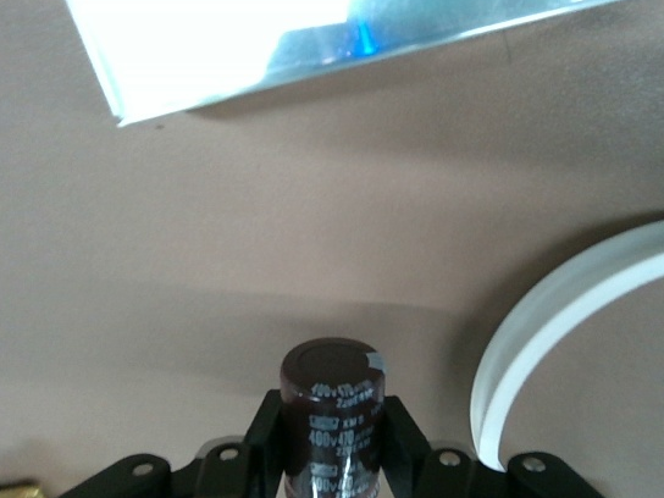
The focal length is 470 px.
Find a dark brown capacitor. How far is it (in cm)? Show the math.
Pixel: (333, 415)
Edges: (286, 430), (381, 430)
Size in pixels = 381 - 286 = 95 px
Actual size: about 2.7 cm
Distance from the camera = focal length * actual size / size in pixels = 470 * 2.7 / 95 = 13.4 cm
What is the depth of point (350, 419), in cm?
12.5
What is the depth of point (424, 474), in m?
0.109
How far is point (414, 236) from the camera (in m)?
0.166
